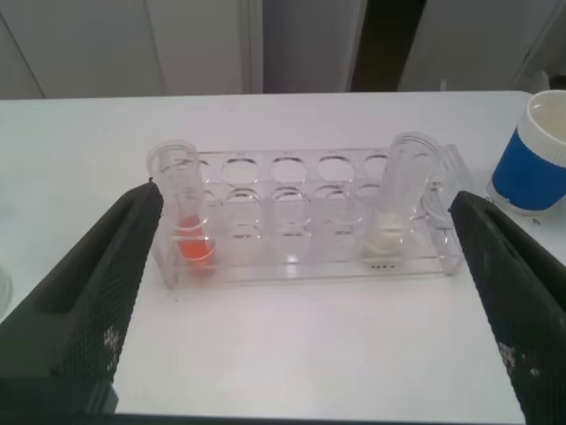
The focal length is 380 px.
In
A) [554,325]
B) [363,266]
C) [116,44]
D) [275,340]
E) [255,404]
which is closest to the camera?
[554,325]

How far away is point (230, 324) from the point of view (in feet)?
0.922

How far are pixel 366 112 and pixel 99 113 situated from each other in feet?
0.968

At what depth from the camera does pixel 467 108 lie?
1.481 feet

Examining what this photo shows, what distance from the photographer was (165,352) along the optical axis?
0.874ft

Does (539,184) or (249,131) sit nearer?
(539,184)

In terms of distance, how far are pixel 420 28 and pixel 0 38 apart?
129.9 centimetres

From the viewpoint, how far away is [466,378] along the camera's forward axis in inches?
10.50

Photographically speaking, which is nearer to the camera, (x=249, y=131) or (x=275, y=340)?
(x=275, y=340)

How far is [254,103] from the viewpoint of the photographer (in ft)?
1.429

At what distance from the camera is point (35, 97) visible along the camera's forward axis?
1.212 meters

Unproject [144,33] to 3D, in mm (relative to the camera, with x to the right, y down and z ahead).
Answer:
(-394, -508, 1078)

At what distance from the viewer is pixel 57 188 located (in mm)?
348

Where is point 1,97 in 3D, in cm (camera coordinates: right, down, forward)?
(-88.0, -36.0, 116.9)

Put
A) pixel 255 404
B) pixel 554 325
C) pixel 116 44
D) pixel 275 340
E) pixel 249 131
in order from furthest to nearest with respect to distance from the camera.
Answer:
pixel 116 44 > pixel 249 131 > pixel 275 340 > pixel 255 404 > pixel 554 325

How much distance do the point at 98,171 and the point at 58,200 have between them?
4.4 cm

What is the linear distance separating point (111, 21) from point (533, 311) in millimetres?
1228

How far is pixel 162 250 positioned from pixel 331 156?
5.83 inches

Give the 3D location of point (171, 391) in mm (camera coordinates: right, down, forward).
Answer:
(-74, 119, 251)

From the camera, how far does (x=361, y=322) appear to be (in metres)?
0.287

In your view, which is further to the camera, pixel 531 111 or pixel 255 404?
pixel 531 111

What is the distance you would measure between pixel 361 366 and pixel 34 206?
307 mm

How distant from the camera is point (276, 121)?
418 mm
